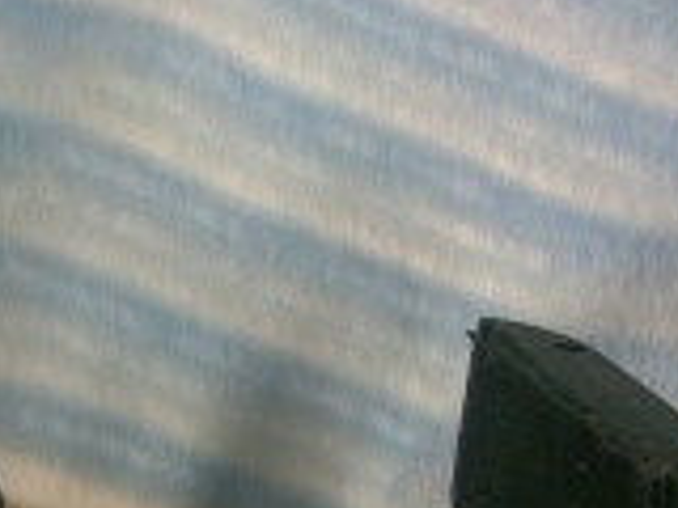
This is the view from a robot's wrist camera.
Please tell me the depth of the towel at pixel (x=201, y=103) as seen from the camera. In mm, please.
Approx. 146mm
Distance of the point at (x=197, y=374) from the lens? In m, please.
Approx. 0.141m
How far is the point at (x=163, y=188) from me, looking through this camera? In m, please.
Approx. 0.144m
